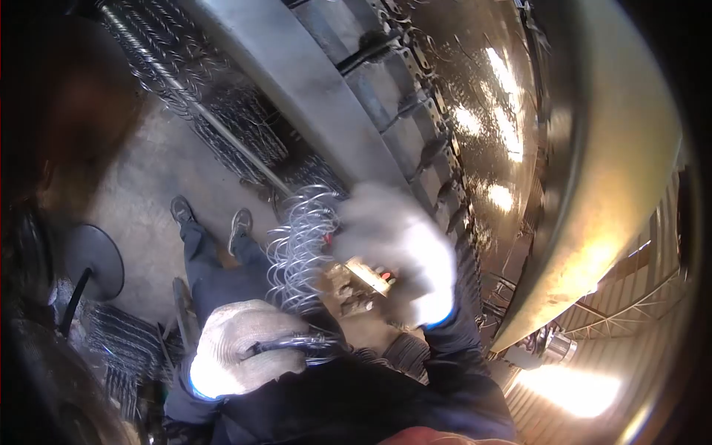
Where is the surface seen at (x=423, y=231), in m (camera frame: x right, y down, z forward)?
(0.067, 0.007, 0.191)

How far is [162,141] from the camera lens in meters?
0.744

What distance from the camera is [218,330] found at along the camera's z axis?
0.475 ft

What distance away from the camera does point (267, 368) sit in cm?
15.8

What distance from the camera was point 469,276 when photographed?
1.890 feet

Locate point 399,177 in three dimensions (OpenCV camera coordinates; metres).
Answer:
(0.061, -0.052, 0.251)

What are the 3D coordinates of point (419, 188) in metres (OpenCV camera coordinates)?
(0.095, -0.045, 0.282)

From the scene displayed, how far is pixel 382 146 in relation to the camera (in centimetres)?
22.2

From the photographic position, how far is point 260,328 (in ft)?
0.491

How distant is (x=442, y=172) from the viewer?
30.2cm

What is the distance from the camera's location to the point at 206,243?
32.24 inches

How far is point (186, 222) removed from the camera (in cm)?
86.8
